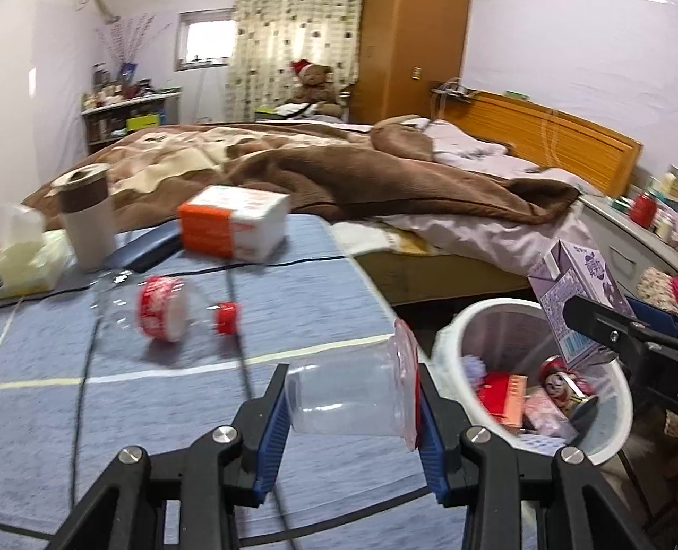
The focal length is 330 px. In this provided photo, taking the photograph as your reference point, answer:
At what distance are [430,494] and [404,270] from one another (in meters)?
0.608

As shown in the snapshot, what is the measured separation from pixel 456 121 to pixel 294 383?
214.2 cm

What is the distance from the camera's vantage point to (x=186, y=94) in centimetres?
217.3

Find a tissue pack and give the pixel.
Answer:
(25, 263)

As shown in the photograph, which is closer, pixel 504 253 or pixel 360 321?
pixel 360 321

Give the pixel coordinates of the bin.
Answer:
(615, 433)

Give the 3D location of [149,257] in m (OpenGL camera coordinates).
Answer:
(-0.249, 0.025, -0.380)

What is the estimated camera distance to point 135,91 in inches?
71.56

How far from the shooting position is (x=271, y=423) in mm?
84

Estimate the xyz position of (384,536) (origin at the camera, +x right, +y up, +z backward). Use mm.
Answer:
(28, -167, -159)

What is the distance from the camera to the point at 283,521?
0.164 m

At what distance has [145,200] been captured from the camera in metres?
0.678

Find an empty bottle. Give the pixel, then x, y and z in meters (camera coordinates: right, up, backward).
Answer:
[163,308], at (-0.152, -0.028, -0.254)

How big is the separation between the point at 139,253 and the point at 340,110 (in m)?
2.448

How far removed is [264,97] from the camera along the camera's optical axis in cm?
234.1

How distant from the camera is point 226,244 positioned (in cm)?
40.3

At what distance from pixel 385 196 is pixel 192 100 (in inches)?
91.66

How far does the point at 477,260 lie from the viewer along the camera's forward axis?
782mm

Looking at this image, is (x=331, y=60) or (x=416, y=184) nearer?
(x=416, y=184)

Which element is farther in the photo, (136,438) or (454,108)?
(454,108)

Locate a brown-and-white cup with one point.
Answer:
[86, 221]

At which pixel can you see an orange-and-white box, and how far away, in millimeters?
(232, 224), 385 millimeters

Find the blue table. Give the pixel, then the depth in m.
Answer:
(301, 306), 0.345 m
